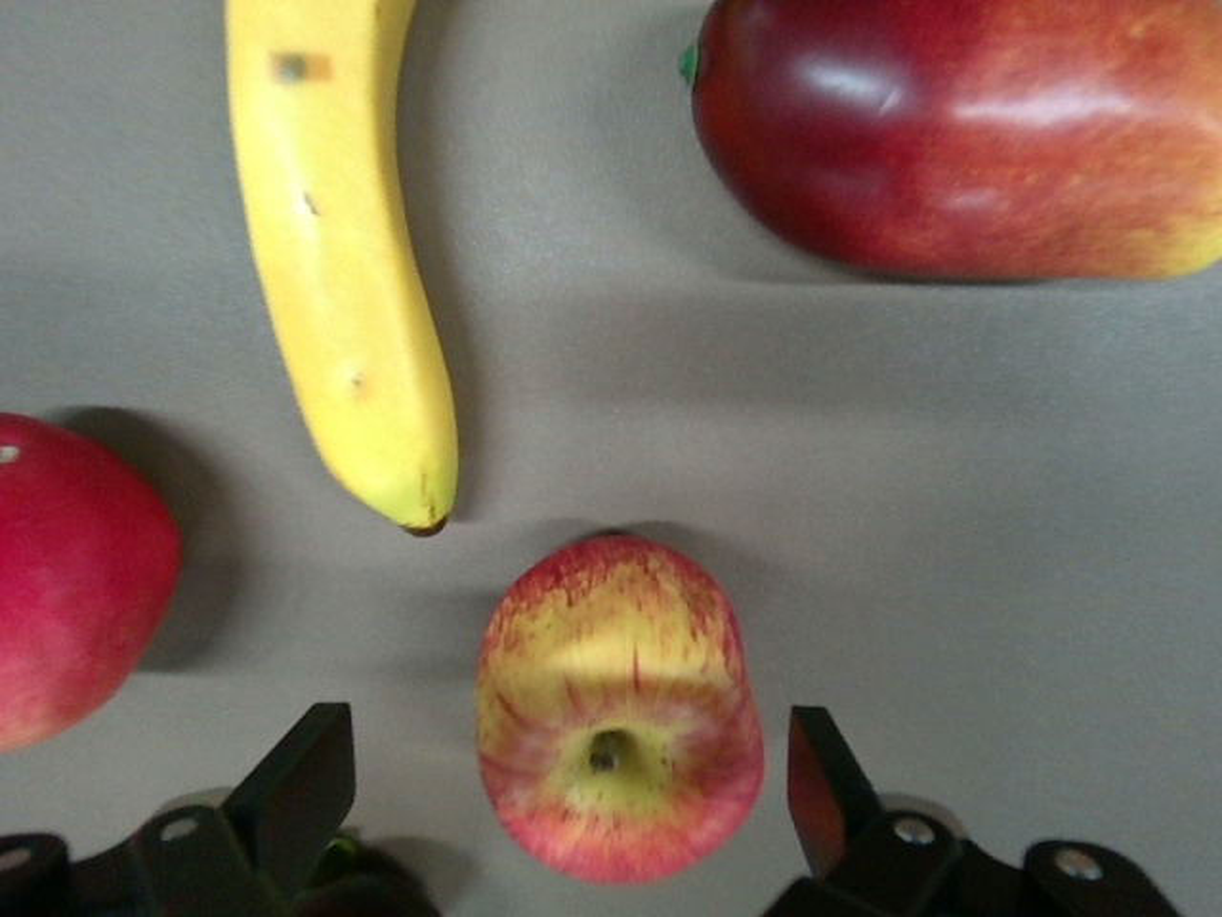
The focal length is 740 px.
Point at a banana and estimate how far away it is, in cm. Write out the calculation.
Location: (312, 62)
Edge pixels: (258, 273), (412, 259)
Size in pixels = √((412 − 258)² + (273 − 259)²) = 155 px
Actual size ≈ 3.3 cm
Distance = focal length × actual size ÷ size in pixels = 740 × 3.3 ÷ 155 = 15.8 cm
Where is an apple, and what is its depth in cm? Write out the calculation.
Location: (617, 725)
Edge pixels: (575, 542), (648, 880)
Size in pixels = √((648 − 575)² + (880 − 542)²) = 346 px
Actual size ≈ 7.8 cm
Distance = focal length × actual size ÷ size in pixels = 740 × 7.8 ÷ 346 = 16.7 cm
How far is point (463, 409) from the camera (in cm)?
20.4
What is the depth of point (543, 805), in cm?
15.6
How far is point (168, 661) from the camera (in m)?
0.221
